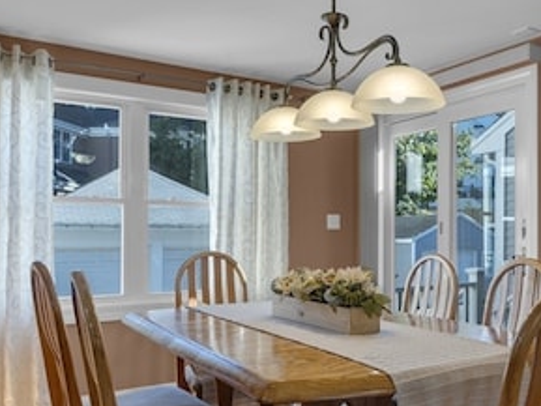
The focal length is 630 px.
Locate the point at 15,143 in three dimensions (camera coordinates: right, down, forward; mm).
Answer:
(-1290, -294, 3466)

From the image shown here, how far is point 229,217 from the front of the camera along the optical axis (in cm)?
396

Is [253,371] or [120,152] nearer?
[253,371]

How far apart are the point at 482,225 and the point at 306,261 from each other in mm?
1299

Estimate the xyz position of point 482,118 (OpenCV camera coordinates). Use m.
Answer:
(1.29, -0.51, 3.73)

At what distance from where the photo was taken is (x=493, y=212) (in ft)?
11.8

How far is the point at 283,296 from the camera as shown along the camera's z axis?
2.41m

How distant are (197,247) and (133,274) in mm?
433

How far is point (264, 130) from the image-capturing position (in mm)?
2582

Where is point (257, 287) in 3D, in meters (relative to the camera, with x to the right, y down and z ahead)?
(-0.07, 0.54, 4.01)

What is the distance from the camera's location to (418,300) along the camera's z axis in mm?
2960

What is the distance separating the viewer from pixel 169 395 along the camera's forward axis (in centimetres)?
235

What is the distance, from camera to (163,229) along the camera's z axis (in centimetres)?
404

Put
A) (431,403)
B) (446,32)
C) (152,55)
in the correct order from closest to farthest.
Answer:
(431,403)
(446,32)
(152,55)

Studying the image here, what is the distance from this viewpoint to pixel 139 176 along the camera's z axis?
3.97 metres

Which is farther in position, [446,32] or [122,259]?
[122,259]

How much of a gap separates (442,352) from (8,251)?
8.19 ft

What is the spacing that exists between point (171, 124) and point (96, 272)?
1.02m

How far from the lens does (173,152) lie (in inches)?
162

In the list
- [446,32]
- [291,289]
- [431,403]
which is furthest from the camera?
[446,32]

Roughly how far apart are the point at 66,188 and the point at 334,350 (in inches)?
97.8

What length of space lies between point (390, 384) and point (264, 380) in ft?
0.98

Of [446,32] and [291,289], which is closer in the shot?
[291,289]
